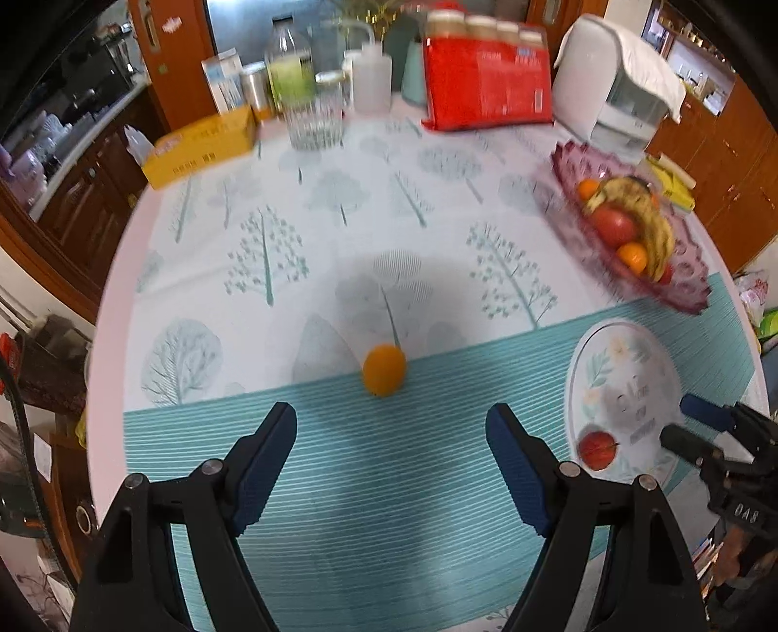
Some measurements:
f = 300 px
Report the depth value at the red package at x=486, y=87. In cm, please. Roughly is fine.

32 cm

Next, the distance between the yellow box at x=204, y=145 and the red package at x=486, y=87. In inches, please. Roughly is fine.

17 in

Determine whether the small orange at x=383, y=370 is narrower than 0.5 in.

No

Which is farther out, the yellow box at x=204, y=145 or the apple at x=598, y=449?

The yellow box

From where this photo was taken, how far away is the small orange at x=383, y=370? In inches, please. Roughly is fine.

8 in

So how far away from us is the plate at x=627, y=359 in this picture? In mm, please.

238 mm

